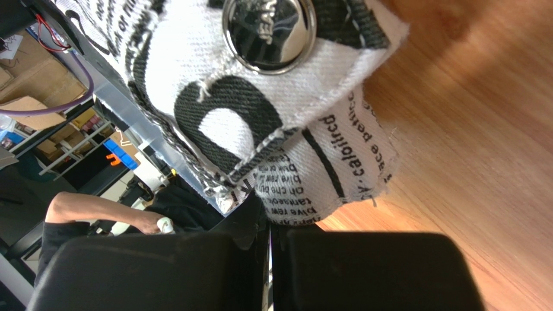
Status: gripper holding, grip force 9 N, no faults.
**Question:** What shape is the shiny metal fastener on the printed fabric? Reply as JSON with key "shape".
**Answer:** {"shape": "round"}

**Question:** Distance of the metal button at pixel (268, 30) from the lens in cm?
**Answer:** roughly 5.3 cm

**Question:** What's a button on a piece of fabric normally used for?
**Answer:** It's used to fasten two parts of a garment or cloth together.

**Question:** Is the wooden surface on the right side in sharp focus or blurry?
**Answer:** Blurry

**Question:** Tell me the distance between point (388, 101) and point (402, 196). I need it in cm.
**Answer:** roughly 5.5 cm

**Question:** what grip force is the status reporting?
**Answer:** 9 N

